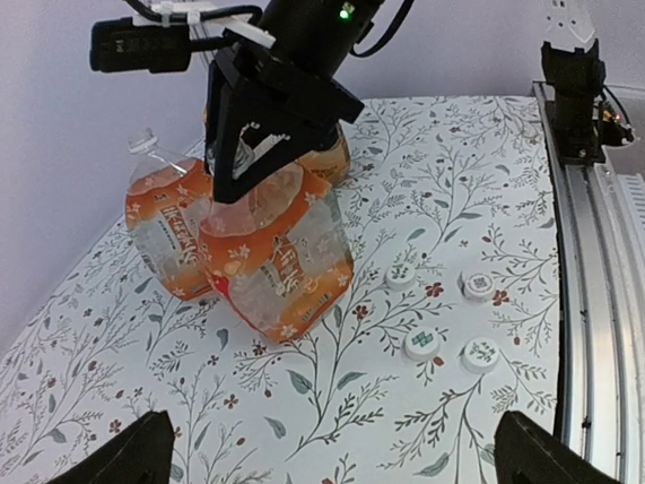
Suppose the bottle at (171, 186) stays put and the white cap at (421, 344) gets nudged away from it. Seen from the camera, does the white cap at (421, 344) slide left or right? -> right
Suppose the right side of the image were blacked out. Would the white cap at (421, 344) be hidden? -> yes
